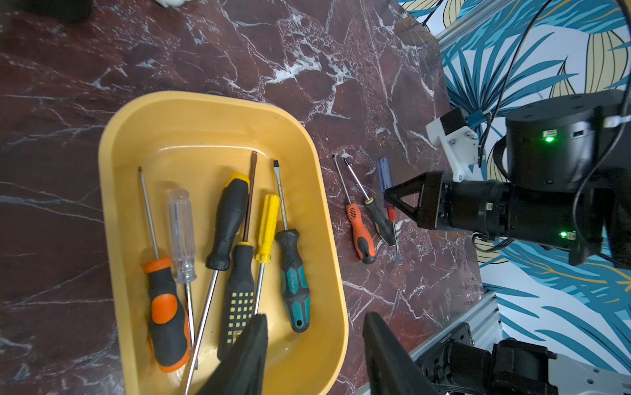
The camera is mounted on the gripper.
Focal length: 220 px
Looking at the fingertips, which is closer: the long screwdriver at column 169, row 335 or the shallow yellow plastic storage box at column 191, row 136? the long screwdriver
